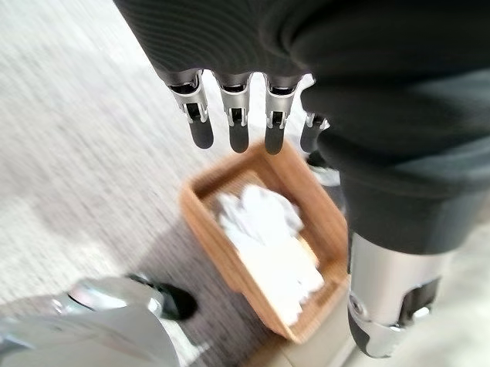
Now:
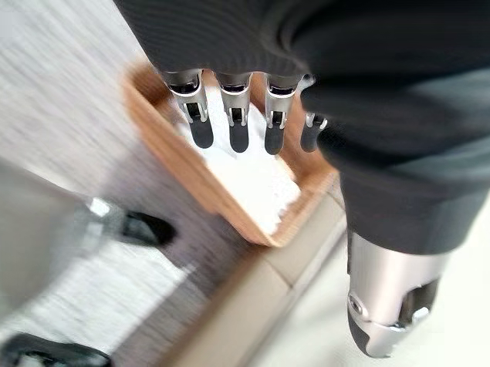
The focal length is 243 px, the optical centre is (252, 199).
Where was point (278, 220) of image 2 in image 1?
[300, 310]
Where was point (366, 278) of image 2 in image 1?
on the gripper
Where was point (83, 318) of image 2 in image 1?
out of view
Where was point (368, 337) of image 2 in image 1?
on the gripper
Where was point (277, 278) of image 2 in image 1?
out of view
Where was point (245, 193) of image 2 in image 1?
[267, 279]
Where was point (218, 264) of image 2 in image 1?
[234, 346]
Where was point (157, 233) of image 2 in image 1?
[180, 306]
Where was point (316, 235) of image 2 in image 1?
[334, 332]
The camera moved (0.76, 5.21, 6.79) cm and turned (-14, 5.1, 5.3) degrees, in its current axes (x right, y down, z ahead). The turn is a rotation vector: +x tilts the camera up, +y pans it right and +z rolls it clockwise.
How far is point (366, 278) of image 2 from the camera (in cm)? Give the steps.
Same point in image 1: it moves with the camera, so can't triangulate
Estimated depth ≈ 8.4 cm
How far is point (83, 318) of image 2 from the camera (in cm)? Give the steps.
Same point in image 1: out of view, so can't triangulate
Estimated depth ≈ 50.5 cm
